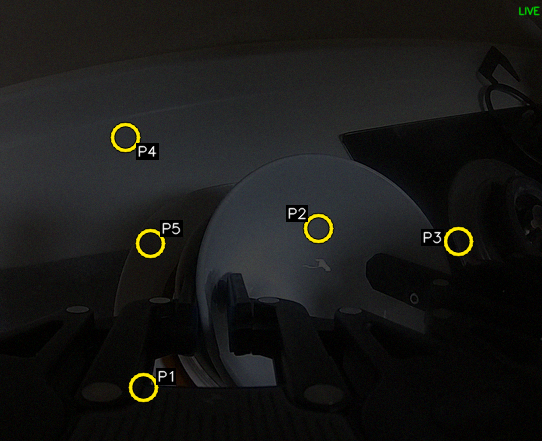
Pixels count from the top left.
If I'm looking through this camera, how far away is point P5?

Its depth is about 0.242 meters.

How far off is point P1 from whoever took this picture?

Maybe 0.062 meters.

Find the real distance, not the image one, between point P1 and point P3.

That's roughly 0.337 meters.

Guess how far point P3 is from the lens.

Looks like 0.331 meters.

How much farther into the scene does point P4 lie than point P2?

0.143 meters more distance.

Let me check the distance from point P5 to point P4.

Close to 0.135 meters.

